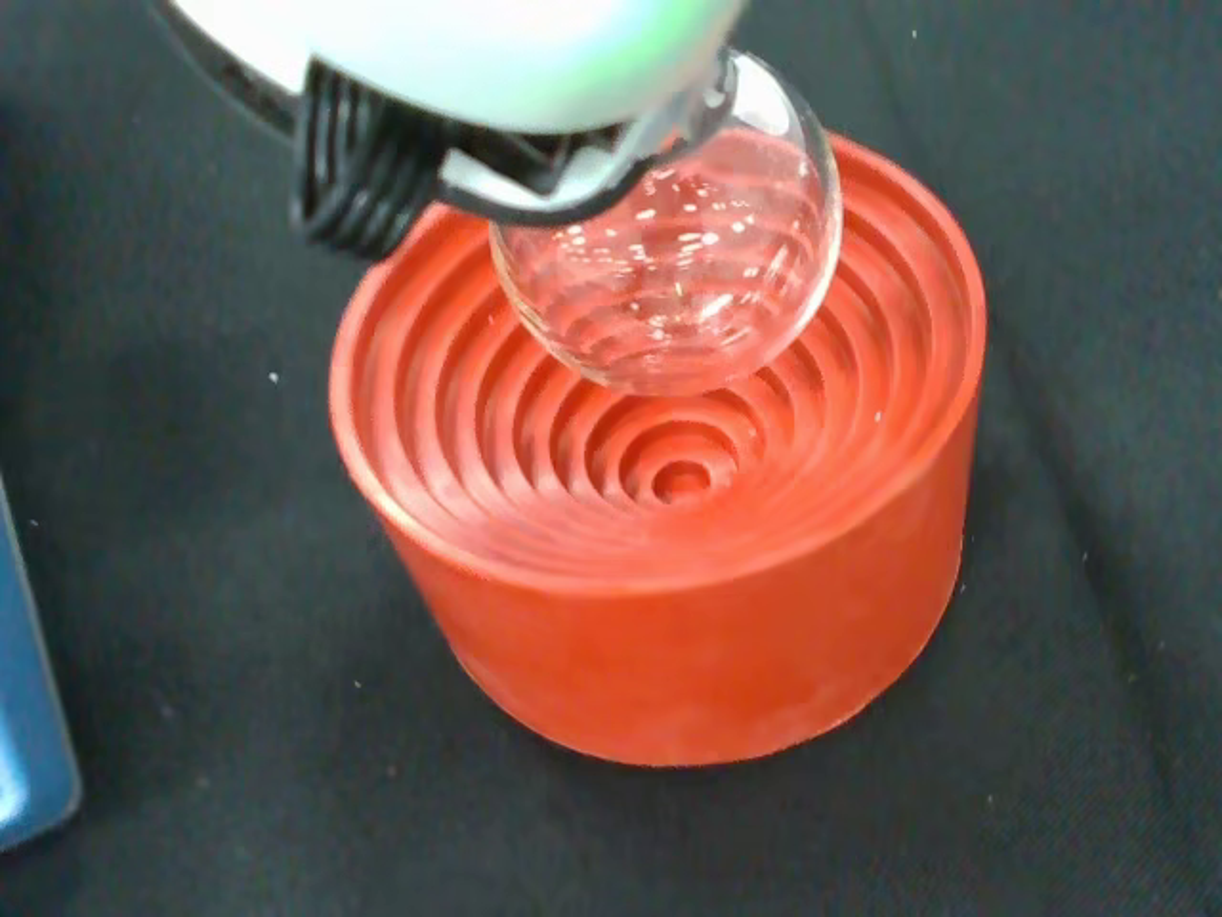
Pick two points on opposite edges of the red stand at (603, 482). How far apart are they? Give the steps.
Physical span: about 8.0 cm
Endpoints: (382, 523), (977, 414)
Apparent span = sqrt((977 - 382)^2 + (523 - 414)^2) = 605 px
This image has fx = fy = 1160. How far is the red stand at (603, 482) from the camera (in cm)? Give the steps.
Distance = focal length * physical span / apparent span = 1160 * 8.0 / 605 = 15.3 cm
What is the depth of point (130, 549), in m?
0.219
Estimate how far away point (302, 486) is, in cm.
22.2
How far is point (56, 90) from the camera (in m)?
0.309
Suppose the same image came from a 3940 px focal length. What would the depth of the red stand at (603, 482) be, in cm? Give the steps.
Distance = focal length * physical span / apparent span = 3940 * 8.0 / 605 = 52.1 cm
